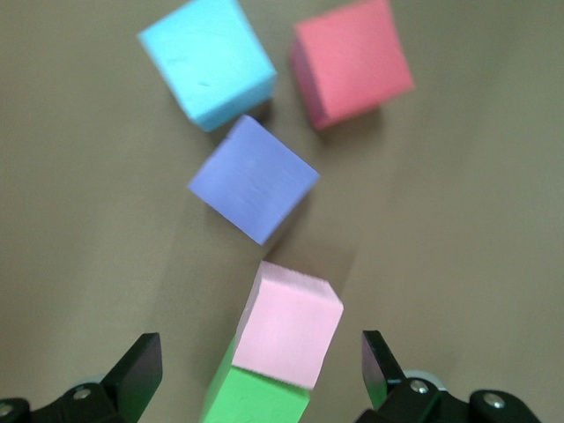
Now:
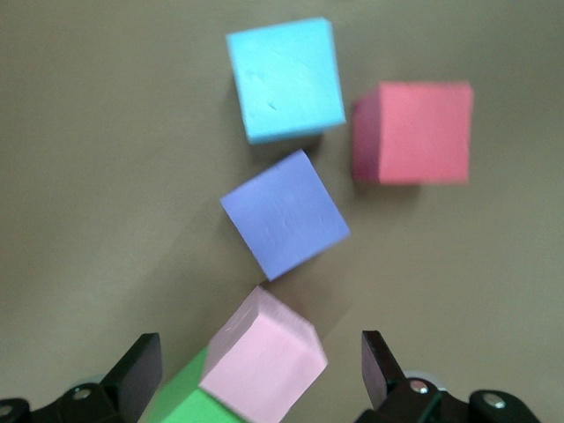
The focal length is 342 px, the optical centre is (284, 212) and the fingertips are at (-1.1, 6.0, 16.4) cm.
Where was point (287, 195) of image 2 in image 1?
[247, 161]
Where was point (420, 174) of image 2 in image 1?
[365, 95]
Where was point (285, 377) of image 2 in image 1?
[309, 333]
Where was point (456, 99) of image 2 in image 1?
[372, 11]
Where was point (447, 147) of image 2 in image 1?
[381, 60]
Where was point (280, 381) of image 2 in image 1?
[306, 337]
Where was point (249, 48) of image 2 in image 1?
[163, 38]
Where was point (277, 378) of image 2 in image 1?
[302, 336]
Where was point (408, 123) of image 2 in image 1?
[335, 52]
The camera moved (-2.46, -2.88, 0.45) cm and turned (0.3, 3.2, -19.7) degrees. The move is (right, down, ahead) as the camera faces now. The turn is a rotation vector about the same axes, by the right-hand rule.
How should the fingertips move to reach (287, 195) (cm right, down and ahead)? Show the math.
Match in image 1: (247, 161)
Lens distortion: small
Corrected for the turn = (247, 161) rotated by (-0.3, -3.2, 19.7) degrees = (247, 150)
Shift in y = 150 - 195 = -45 px
Pixels from centre = 150 - 212 = -62 px
Depth = (focal length * move down - pixels from centre * move ahead) / shift = (342 * (-2.88) - (-62) * 0.45) / (-45) = (-984.96 - (-27.9)) / (-45) = -957.06 / (-45) = 21.3 cm
Right of the camera = (x - centre x) * depth / focal length = (287 - 284) * 21.3 / 342 = 0.2 cm
Down from the camera = (y - centre y) * depth / focal length = (195 - 212) * 21.3 / 342 = -1.1 cm
From the fingertips = (right, down, depth) - fingertips = (0.2, -1.1, 21.3) - (-1.1, 6.0, 16.4) = (1.3, -7.1, 4.9) cm
Between the fingers? no
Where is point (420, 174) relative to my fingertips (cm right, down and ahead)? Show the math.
Match in image 1: (365, 95)
Lens distortion: small
Corrected for the turn = (365, 95) rotated by (-0.3, -3.2, 19.7) degrees = (379, 129)
Shift in y = 129 - 174 = -45 px
Pixels from centre = 129 - 212 = -83 px
Depth = (focal length * move down - pixels from centre * move ahead) / shift = (342 * (-2.88) - (-83) * 0.45) / (-45) = (-984.96 - (-37.35)) / (-45) = -947.61 / (-45) = 21.1 cm
Right of the camera = (x - centre x) * depth / focal length = (420 - 284) * 21.1 / 342 = 8.4 cm
Down from the camera = (y - centre y) * depth / focal length = (174 - 212) * 21.1 / 342 = -2.3 cm
From the fingertips = (right, down, depth) - fingertips = (8.4, -2.3, 21.1) - (-1.1, 6.0, 16.4) = (9.5, -8.3, 4.7) cm
Between the fingers? no
